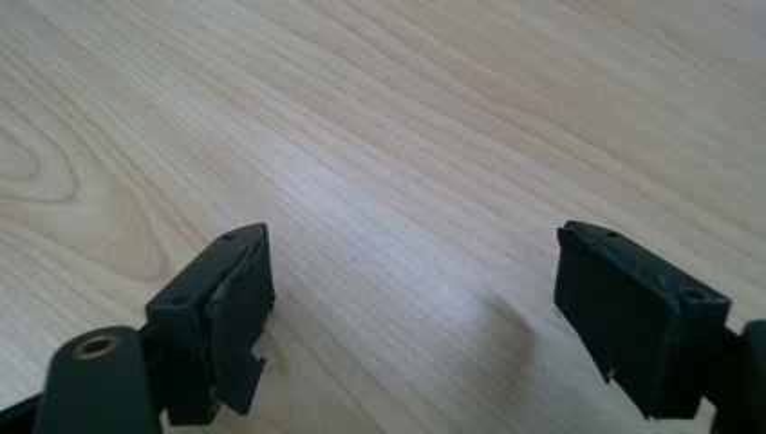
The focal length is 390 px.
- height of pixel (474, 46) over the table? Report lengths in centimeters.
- Its height is 0.0 cm.
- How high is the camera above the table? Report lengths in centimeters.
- The camera is at 10.8 cm.
